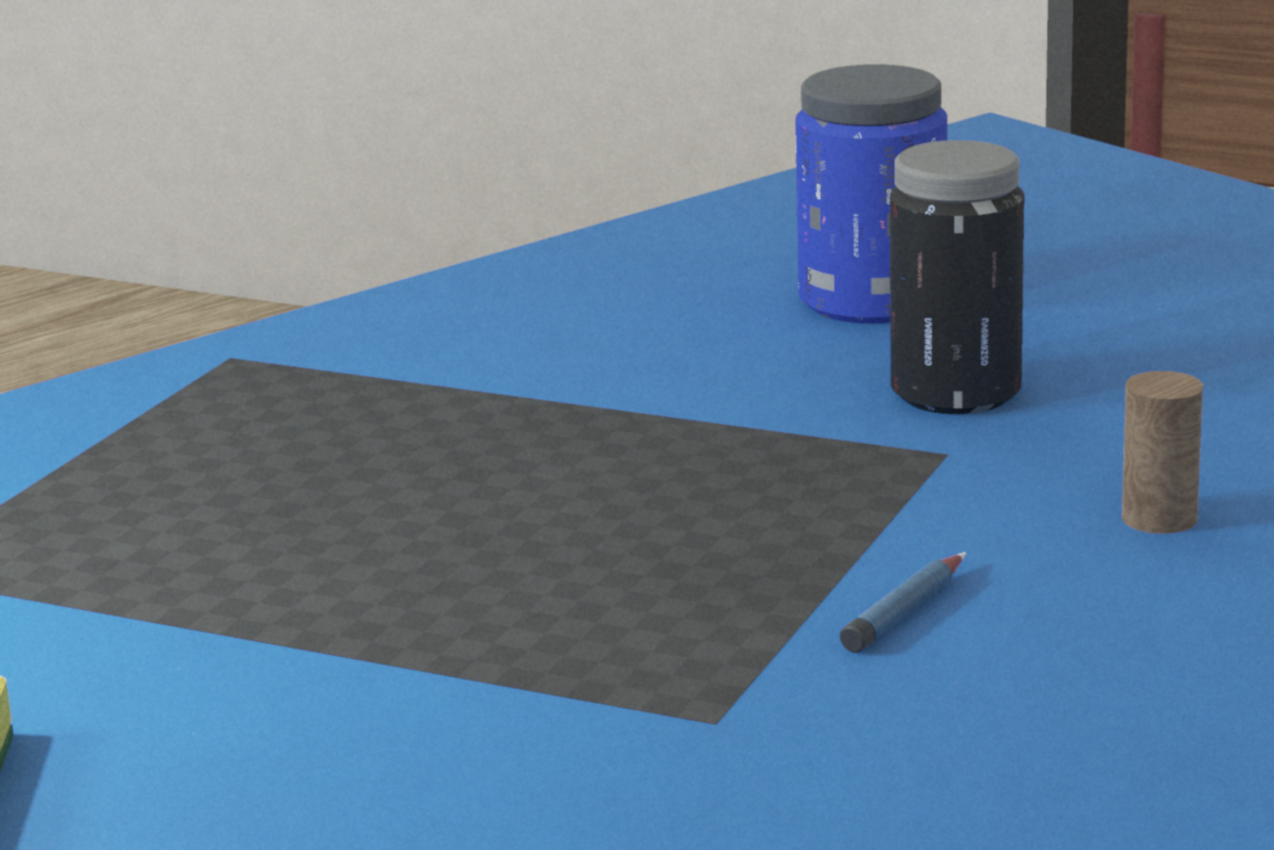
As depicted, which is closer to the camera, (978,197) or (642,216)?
(978,197)

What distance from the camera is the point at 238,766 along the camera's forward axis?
1.119 m

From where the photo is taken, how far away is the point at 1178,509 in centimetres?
128.5

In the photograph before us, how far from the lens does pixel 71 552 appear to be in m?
1.316

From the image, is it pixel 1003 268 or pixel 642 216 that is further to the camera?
pixel 642 216

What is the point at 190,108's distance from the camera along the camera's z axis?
4.249 meters

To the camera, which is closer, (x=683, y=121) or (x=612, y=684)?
(x=612, y=684)

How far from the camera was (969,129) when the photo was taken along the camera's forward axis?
190.0cm

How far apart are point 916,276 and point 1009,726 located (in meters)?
0.343

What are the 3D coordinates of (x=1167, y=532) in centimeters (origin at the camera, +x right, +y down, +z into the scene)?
(24.5, 5.0, 128.8)

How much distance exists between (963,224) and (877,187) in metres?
0.143

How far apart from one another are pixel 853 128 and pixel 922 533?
0.304 metres

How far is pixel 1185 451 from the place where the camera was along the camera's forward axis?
1275 mm

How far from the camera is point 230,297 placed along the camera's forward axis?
4342 millimetres

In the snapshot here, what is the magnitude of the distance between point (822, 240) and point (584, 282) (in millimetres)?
166

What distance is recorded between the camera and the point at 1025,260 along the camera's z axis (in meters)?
1.648

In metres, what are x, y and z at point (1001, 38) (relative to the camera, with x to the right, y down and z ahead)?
(0.474, -0.503, 3.628)
